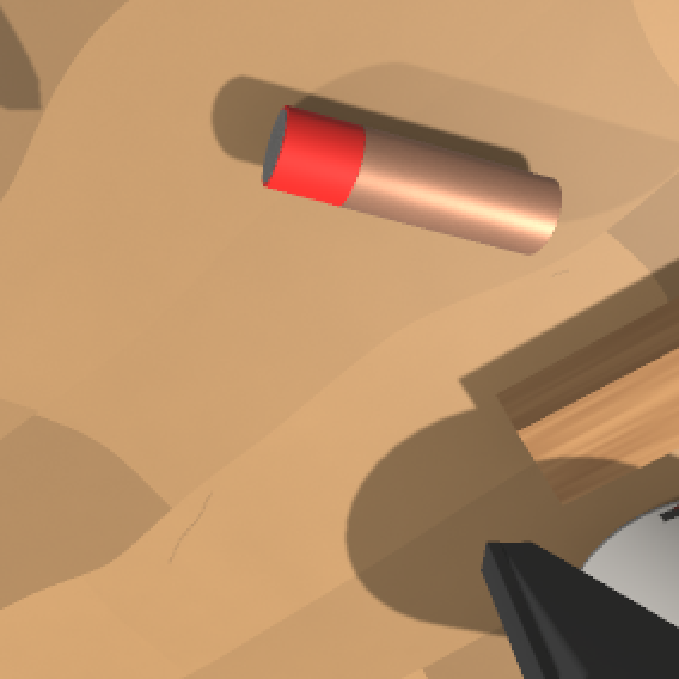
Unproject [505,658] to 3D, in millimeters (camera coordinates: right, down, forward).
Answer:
(54, 107, 302)

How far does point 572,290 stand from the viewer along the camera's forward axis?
23.6 centimetres

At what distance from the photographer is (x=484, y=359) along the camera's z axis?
0.242 metres

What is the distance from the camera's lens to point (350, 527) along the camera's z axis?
0.264 meters

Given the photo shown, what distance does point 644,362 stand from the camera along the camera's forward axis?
230 mm

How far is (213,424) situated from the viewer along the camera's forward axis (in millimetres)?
239

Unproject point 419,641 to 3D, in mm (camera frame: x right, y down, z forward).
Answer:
(25, 99, 293)

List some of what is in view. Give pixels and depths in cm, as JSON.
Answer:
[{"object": "battery", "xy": [410, 182], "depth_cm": 19.5}, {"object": "block", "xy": [658, 383], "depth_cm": 23.2}]

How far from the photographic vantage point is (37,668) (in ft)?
0.903

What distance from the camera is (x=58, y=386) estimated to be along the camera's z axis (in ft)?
0.740

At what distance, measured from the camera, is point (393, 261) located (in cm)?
22.3
